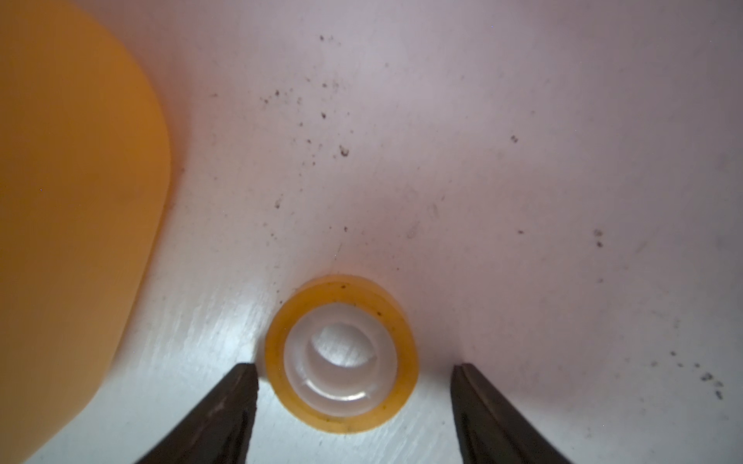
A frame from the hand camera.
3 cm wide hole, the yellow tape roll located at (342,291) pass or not Nope.
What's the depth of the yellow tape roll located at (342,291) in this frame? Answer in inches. Roughly 3.4 in.
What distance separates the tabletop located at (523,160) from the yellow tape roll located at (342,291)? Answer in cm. Roughly 7.0 cm.
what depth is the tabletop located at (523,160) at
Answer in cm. Roughly 8.3 cm.
